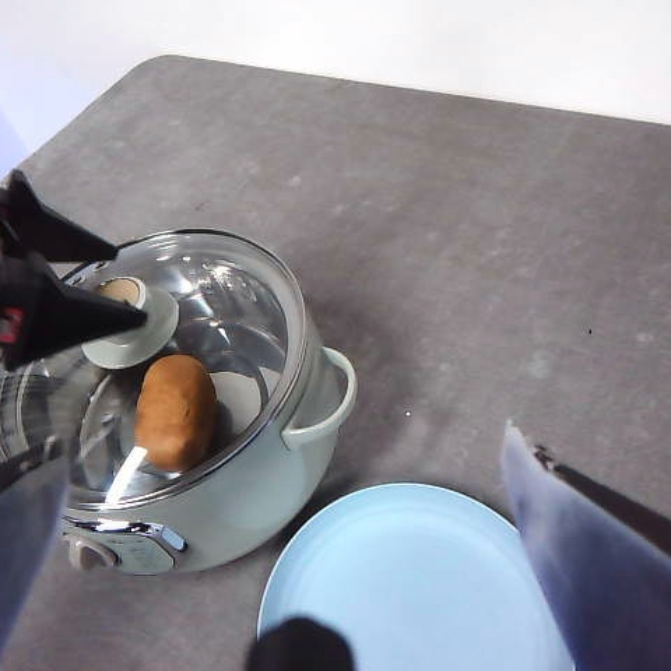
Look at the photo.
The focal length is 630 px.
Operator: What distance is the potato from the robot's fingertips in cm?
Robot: Distance is 34.2 centimetres.
